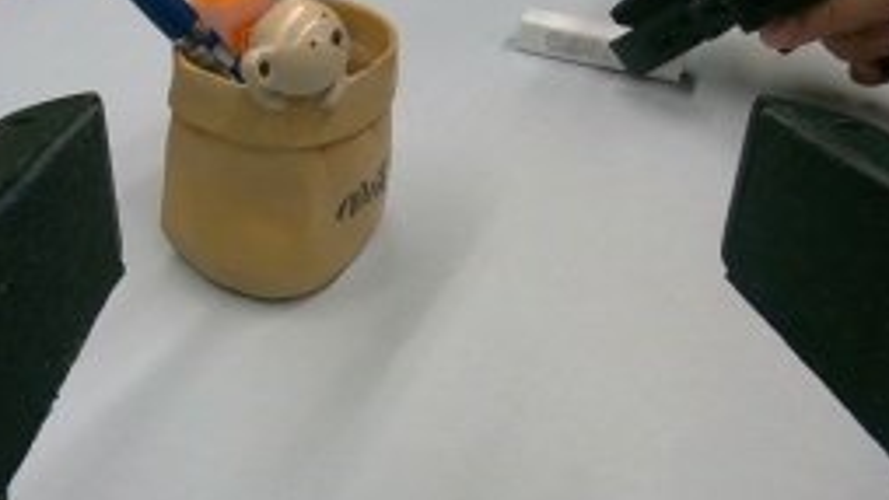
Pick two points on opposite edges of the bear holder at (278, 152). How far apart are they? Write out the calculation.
Real size ~ 7.2 cm
Edges: (169, 137), (389, 153)
Apparent size = sqrt((389 - 169)**2 + (153 - 137)**2) = 221 px
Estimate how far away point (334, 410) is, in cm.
22.3
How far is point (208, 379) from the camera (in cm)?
22.9
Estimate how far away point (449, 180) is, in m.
0.324
